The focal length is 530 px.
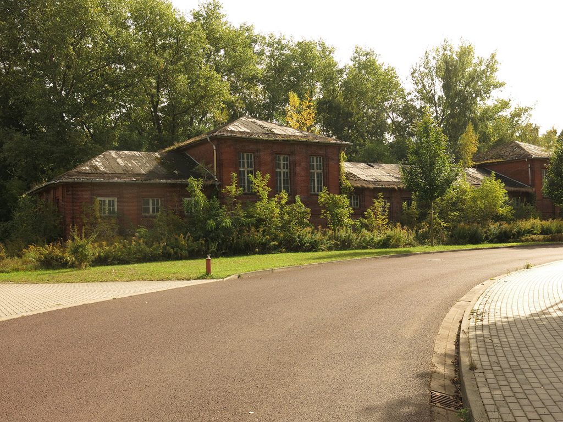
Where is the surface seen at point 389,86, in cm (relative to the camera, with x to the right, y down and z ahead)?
(1356, -1563, 6706)

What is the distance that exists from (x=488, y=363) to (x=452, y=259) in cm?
1746

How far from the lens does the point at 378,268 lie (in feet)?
63.1

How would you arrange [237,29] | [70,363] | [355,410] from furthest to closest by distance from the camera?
[237,29] > [70,363] > [355,410]

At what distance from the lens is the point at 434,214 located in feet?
117

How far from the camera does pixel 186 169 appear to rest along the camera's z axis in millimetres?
32750

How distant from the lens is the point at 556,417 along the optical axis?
4.47m

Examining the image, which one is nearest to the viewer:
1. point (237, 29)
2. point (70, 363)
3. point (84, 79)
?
point (70, 363)

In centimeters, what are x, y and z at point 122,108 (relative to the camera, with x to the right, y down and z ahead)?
(-1384, -895, 4662)

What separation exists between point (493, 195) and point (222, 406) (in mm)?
35868

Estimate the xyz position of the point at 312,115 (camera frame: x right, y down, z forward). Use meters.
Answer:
(3.23, -10.15, 56.53)

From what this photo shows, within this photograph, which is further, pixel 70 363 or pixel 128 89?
pixel 128 89

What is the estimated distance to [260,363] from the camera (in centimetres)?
680

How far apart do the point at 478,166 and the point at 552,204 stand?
29.2 ft

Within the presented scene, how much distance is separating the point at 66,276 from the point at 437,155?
21.0 meters

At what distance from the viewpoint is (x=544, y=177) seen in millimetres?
45750

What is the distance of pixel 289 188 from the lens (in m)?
34.0

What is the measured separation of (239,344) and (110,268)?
1395 centimetres

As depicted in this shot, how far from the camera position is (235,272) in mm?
18125

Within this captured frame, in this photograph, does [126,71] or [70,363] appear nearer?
[70,363]

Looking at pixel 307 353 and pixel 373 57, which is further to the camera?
pixel 373 57

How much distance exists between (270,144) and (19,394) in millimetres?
28458

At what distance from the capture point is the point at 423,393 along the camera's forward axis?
18.8 ft
